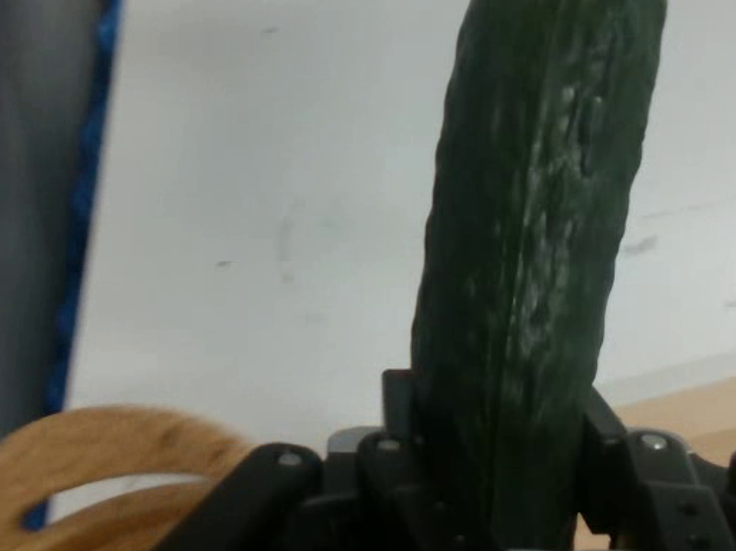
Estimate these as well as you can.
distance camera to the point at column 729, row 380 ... 0.37 meters
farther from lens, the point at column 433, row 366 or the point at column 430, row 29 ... the point at column 430, row 29
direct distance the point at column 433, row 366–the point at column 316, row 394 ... 0.26 meters
